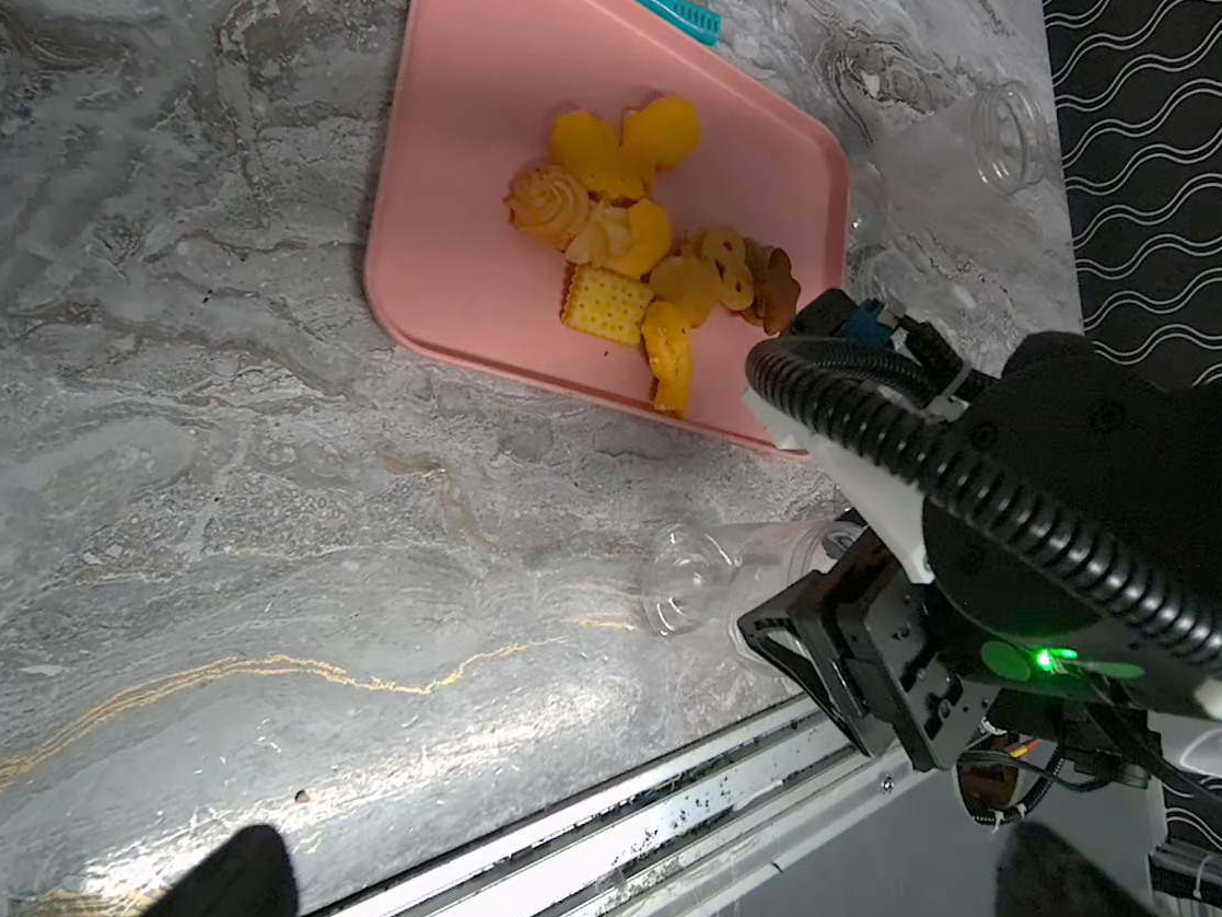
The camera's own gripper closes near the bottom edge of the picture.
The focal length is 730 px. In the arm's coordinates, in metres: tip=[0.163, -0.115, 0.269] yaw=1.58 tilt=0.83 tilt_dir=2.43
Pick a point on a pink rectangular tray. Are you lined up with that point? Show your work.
Pink rectangular tray: at (480, 42)
Spot straight below the gripper: (287, 656)
Gap right in the image ≈ 0.074 m
Gap up in the image ≈ 0.278 m
Image right, in the arm's axes = (cos(yaw), sin(yaw)) = (cos(1.58), sin(1.58)) = (-0.009, 1.000)
Image up, in the arm's axes = (-sin(yaw), cos(yaw)) = (-1.000, -0.009)
Move = gap right × image right + gap up × image up = 0.074 × (-0.009, 1.000) + 0.278 × (-1.000, -0.009) = (-0.279, 0.071) m
Goal = tip + move = (0.163, -0.115) + (-0.279, 0.071) = (-0.116, -0.044) m
Length of the move = √((-0.279)² + 0.071²) = 0.288 m
Lined up (within 0.02 m)? 0.288 ≥ 0.02, so no
